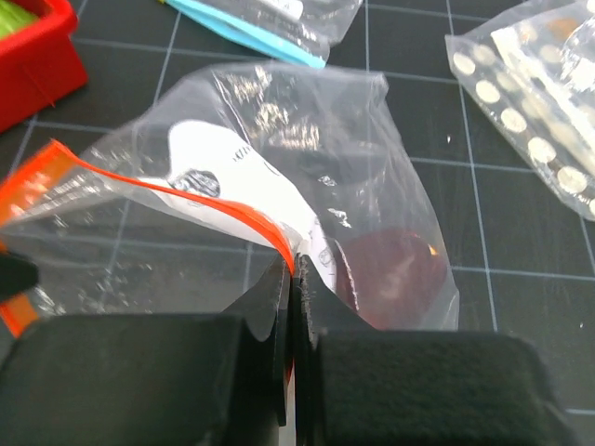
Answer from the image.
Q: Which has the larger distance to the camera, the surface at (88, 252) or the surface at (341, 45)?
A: surface at (341, 45)
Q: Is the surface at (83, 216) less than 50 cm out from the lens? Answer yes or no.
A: Yes.
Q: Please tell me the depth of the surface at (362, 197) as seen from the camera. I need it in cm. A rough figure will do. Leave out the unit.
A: 33
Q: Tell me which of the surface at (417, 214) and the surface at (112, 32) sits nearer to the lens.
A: surface at (417, 214)
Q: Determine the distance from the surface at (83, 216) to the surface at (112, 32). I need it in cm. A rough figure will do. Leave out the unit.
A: 21
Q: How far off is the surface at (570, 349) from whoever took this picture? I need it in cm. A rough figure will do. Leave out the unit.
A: 30
